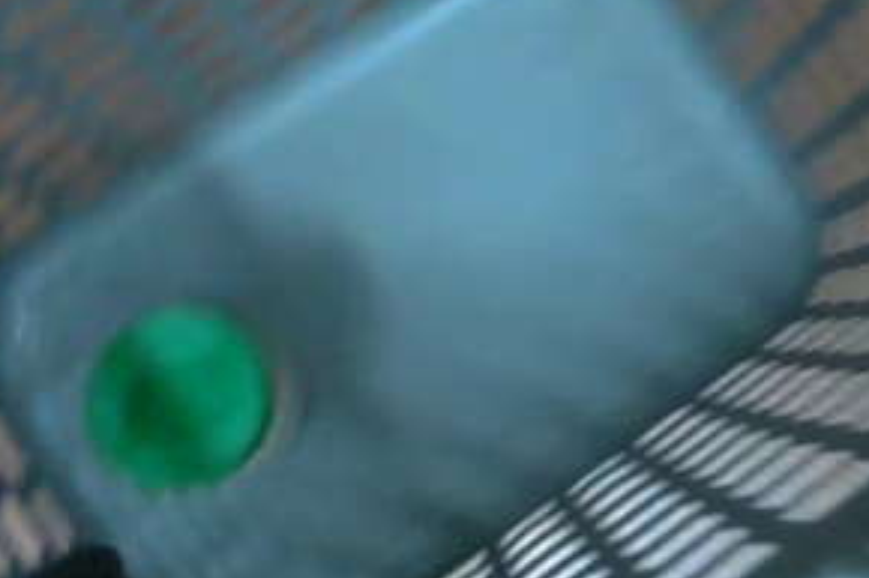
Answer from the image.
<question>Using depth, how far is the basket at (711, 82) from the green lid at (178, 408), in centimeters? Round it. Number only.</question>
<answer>28</answer>
